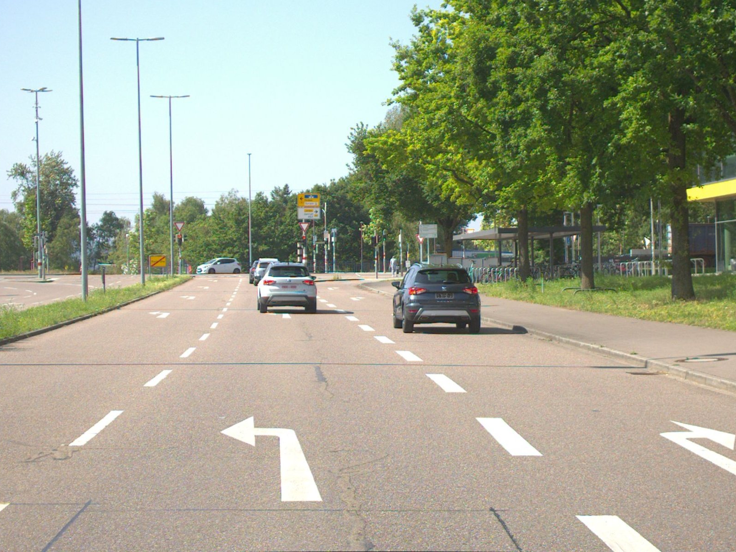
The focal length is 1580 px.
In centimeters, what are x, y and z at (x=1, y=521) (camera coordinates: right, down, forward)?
(-210, 140, 905)

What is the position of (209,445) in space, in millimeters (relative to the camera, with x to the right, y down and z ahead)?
(-1279, 1363, 12755)

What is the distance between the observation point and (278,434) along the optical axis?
13.6 meters

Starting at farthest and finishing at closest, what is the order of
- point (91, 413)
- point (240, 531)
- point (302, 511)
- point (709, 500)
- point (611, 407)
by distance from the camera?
point (611, 407) → point (91, 413) → point (709, 500) → point (302, 511) → point (240, 531)

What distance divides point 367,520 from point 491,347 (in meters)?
19.0

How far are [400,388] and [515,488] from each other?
7846mm

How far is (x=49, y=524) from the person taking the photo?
895 cm

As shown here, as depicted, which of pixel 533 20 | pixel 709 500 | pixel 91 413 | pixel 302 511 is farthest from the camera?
pixel 533 20

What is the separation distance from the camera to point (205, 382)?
19090mm

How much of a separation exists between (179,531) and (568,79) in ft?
111

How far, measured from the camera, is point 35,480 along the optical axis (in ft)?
35.2

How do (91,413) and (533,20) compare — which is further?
(533,20)

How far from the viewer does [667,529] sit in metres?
8.87

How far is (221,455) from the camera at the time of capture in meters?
12.0

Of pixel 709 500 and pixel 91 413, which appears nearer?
pixel 709 500

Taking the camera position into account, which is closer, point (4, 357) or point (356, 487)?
point (356, 487)

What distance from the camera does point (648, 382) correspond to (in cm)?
2008

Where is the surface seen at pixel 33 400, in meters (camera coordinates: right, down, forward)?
(-3.53, 1.30, 16.62)

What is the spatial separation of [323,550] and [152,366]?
1394 cm

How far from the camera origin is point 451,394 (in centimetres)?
1764

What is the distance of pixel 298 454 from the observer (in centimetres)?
1206

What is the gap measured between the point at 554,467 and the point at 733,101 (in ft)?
83.1

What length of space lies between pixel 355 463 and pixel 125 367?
34.6 ft
